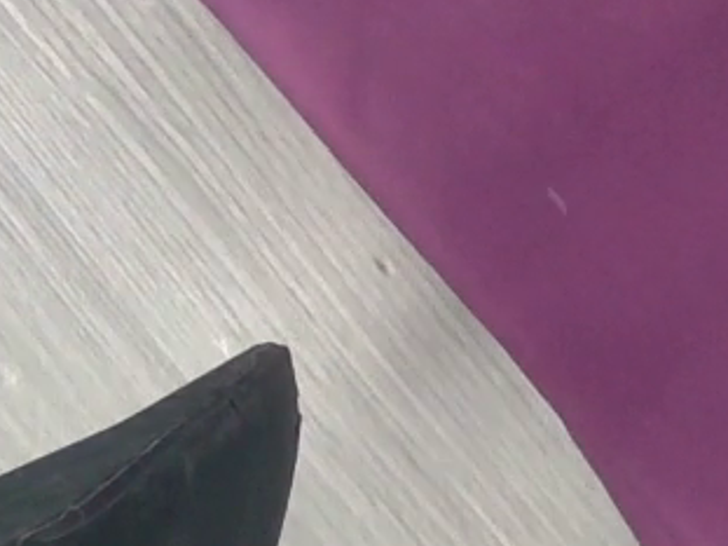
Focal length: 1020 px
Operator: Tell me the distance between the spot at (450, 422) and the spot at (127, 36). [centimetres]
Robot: About 13.9 centimetres apart.
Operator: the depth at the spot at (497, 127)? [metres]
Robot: Approximately 0.207 metres.
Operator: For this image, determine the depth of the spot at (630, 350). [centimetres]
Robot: The depth is 20.9 centimetres.
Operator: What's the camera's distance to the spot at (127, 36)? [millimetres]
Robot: Roughly 292 millimetres from the viewpoint.
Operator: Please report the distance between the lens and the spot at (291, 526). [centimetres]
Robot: It's about 30.8 centimetres away.
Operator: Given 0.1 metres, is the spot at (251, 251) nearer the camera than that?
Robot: No.
